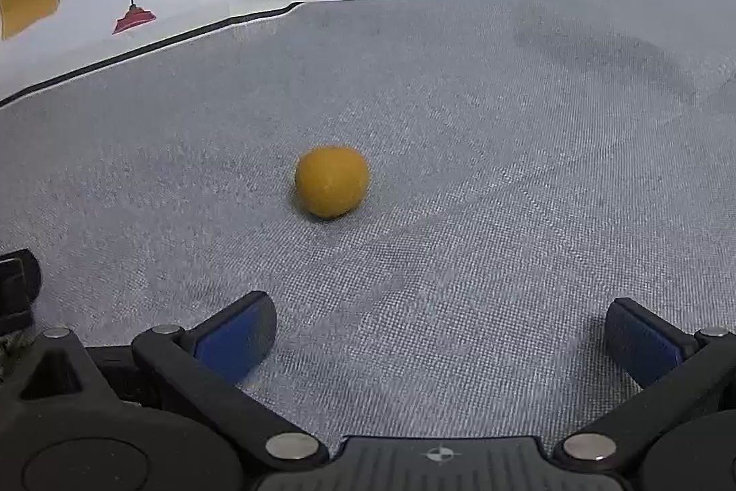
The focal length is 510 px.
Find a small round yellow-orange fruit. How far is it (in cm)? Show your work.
Pixel: (331, 181)
Endpoints: (294, 183), (370, 183)
Span in pixels = 370 − 294 = 76 px
Actual span ≈ 2.8 cm
Depth = focal length × actual span ÷ span in pixels = 510 × 2.8 ÷ 76 = 18.8 cm
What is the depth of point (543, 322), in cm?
14.4
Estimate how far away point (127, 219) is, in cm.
17.3
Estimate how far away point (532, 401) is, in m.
0.124
